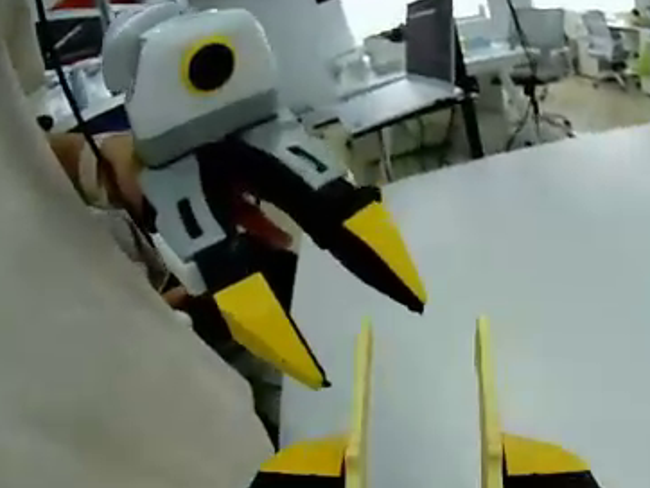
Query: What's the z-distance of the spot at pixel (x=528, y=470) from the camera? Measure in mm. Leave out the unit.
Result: 66
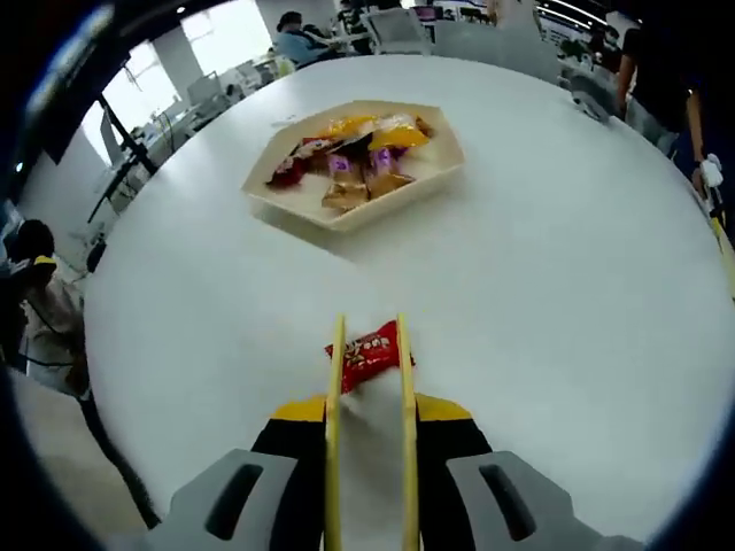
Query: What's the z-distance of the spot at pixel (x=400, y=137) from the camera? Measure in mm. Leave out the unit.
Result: 181
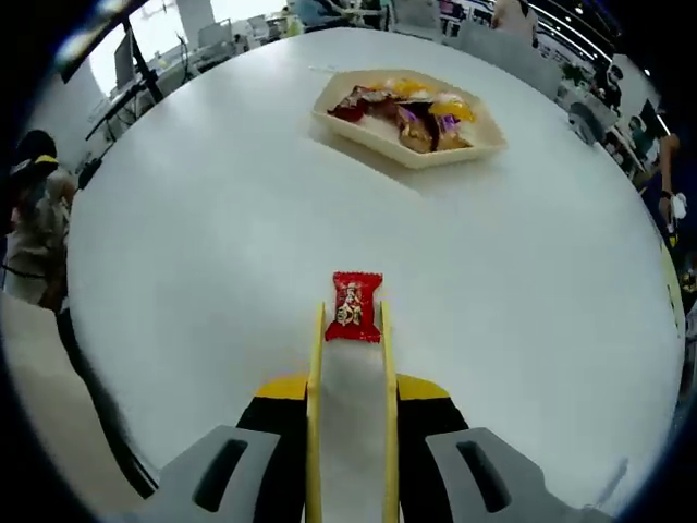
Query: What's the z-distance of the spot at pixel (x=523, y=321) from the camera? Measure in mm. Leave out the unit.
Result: 135
